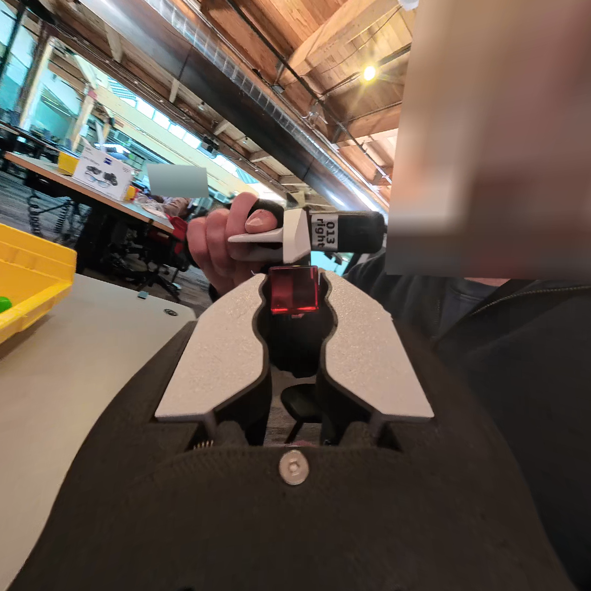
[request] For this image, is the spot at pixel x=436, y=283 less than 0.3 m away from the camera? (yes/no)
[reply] no
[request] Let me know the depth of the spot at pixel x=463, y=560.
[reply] The spot at pixel x=463, y=560 sits about 0.038 m away.
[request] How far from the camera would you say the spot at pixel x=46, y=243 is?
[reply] I'd estimate 0.389 m.
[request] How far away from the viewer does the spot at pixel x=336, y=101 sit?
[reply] It's 3.777 m away.
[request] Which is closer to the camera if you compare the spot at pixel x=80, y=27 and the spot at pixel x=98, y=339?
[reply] The spot at pixel x=98, y=339 is nearer.
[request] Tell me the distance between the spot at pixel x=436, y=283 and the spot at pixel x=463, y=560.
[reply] I'd say 0.367 m.
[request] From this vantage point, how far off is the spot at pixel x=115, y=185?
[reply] Maybe 1.526 m.
